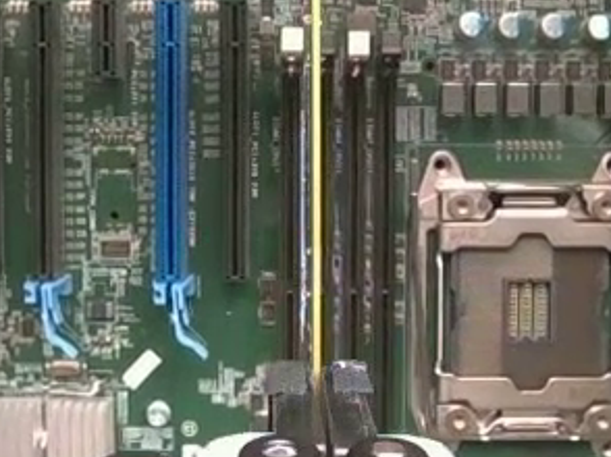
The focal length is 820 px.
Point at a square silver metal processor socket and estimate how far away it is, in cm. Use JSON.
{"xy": [526, 302], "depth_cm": 26.5}
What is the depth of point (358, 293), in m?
0.267
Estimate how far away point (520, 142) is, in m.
0.267
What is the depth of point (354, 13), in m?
0.264
